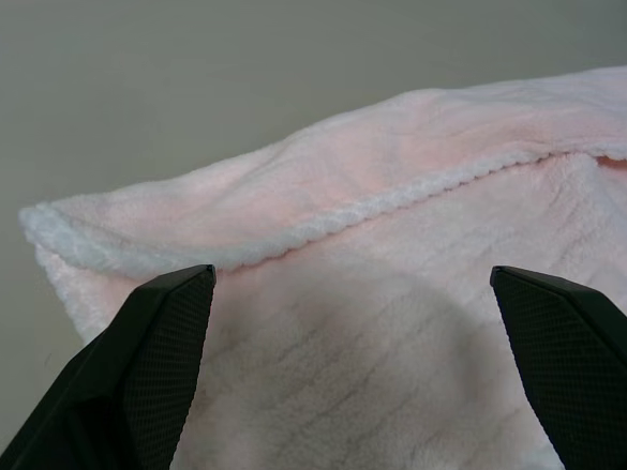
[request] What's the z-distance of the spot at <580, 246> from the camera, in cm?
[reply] 17.2 cm from the camera.
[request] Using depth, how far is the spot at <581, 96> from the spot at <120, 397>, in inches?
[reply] Close to 10.7 in.
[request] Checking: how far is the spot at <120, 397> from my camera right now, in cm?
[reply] It's about 5.9 cm away.
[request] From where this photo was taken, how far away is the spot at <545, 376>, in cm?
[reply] 8.2 cm from the camera.
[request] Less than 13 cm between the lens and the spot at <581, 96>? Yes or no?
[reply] no
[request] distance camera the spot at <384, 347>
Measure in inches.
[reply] It's about 5.3 in away.
